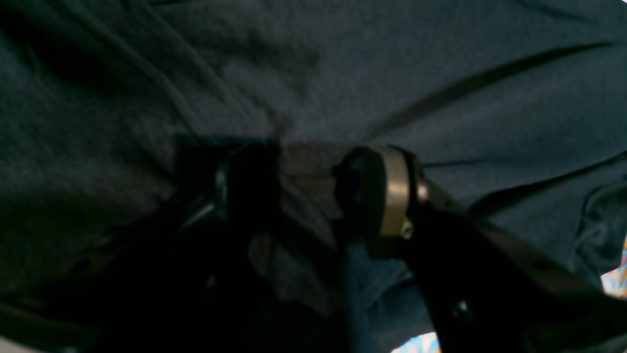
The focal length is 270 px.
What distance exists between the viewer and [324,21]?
0.110m

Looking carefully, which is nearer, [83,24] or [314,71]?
[83,24]

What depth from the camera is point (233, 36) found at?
0.102 metres

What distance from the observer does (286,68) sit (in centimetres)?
11.2

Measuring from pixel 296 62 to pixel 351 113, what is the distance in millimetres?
32

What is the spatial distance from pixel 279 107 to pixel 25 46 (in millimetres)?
82

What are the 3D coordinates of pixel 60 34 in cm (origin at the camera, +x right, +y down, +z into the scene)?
(-8.1, -4.6, 8.2)

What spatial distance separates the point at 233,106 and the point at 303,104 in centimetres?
2.9

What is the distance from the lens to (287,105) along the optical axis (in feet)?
0.368

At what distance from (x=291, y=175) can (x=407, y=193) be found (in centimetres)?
4.8

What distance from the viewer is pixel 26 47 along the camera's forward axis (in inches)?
3.18

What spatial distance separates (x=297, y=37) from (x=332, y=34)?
1.5 cm

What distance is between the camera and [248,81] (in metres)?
0.107

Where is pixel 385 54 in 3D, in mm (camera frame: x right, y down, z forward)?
(30, -56, 120)

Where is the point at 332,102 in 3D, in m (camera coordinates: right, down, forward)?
(0.006, -0.033, 0.113)

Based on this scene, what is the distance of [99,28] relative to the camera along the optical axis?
0.276 ft

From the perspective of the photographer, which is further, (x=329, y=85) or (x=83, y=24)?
(x=329, y=85)

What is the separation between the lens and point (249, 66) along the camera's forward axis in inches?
4.22

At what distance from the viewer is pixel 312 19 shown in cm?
10.9

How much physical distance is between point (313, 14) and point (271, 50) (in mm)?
23
